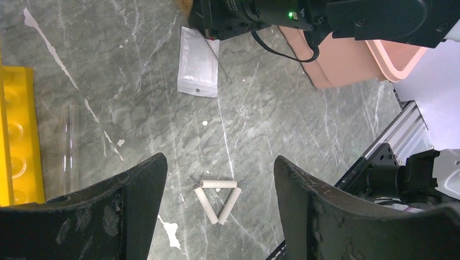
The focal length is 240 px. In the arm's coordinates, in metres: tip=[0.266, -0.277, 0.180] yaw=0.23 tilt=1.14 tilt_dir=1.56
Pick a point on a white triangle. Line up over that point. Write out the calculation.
White triangle: pixel (216, 184)
Spot straight below the gripper: (163, 167)
Offset right in the image ≈ 0.070 m
Offset up in the image ≈ -0.022 m
Image right, in the arm's axes = (cos(yaw), sin(yaw)) = (cos(0.23), sin(0.23)) = (0.974, 0.228)
Image up, in the arm's axes = (-sin(yaw), cos(yaw)) = (-0.228, 0.974)
Move = offset right · image right + offset up · image up = 0.070 · (0.974, 0.228) + (-0.022) · (-0.228, 0.974) = (0.073, -0.005) m
Target = tip + move = (0.266, -0.277) + (0.073, -0.005) = (0.339, -0.282) m
Distance to move = √(0.073² + (-0.005)²) = 0.073 m
Lined up before moving (within 0.02 m)? 0.073 ≥ 0.02, so no
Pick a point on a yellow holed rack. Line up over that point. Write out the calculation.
Yellow holed rack: pixel (21, 179)
Spot straight below the gripper: (163, 167)
Offset right in the image ≈ -0.136 m
Offset up in the image ≈ -0.016 m
Image right, in the arm's axes = (cos(yaw), sin(yaw)) = (cos(0.23), sin(0.23)) = (0.974, 0.228)
Image up, in the arm's axes = (-sin(yaw), cos(yaw)) = (-0.228, 0.974)
Move = offset right · image right + offset up · image up = -0.136 · (0.974, 0.228) + (-0.016) · (-0.228, 0.974) = (-0.129, -0.047) m
Target = tip + move = (0.266, -0.277) + (-0.129, -0.047) = (0.137, -0.324) m
Distance to move = √((-0.129)² + (-0.047)²) = 0.137 m
Lined up before moving (within 0.02 m)? 0.137 ≥ 0.02, so no
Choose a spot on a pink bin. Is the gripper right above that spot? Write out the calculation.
Pink bin: pixel (353, 62)
Spot straight below the gripper: (163, 167)
Offset right in the image ≈ 0.242 m
Offset up in the image ≈ 0.157 m
Image right, in the arm's axes = (cos(yaw), sin(yaw)) = (cos(0.23), sin(0.23)) = (0.974, 0.228)
Image up, in the arm's axes = (-sin(yaw), cos(yaw)) = (-0.228, 0.974)
Move = offset right · image right + offset up · image up = 0.242 · (0.974, 0.228) + 0.157 · (-0.228, 0.974) = (0.200, 0.208) m
Target = tip + move = (0.266, -0.277) + (0.200, 0.208) = (0.466, -0.069) m
Distance to move = √(0.200² + 0.208²) = 0.289 m
Lined up (within 0.02 m)? 0.289 ≥ 0.02, so no
